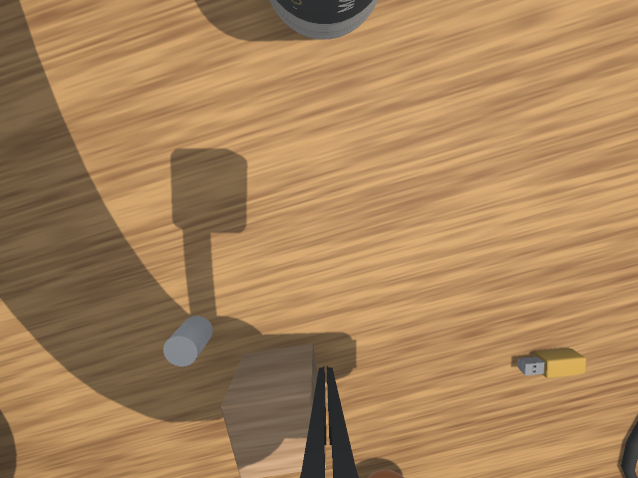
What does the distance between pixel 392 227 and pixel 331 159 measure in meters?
0.053

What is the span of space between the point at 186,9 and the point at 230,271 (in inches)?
5.54

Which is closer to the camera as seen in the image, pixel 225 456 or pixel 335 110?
pixel 335 110

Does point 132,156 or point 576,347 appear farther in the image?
point 576,347

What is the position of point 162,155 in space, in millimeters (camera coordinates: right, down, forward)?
(-88, -47, 159)

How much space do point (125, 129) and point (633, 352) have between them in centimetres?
34.2

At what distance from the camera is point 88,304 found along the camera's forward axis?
0.176m

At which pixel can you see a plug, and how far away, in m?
[553,363], 0.173 m

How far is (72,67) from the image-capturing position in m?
0.150

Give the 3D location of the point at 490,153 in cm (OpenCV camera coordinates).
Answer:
(9.7, -4.8, 16.0)

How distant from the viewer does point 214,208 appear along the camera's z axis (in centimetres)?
16.5

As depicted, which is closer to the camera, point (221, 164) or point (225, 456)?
point (221, 164)

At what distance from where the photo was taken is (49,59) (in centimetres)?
14.9

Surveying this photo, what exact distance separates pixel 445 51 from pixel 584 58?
0.245 feet

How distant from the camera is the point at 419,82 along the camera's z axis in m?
0.152

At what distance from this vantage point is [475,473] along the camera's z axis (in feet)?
0.669

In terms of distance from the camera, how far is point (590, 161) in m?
0.161

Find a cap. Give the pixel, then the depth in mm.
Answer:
(187, 341), 156 mm

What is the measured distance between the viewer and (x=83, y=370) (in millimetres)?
186

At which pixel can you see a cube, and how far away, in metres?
(271, 410), 0.140 metres
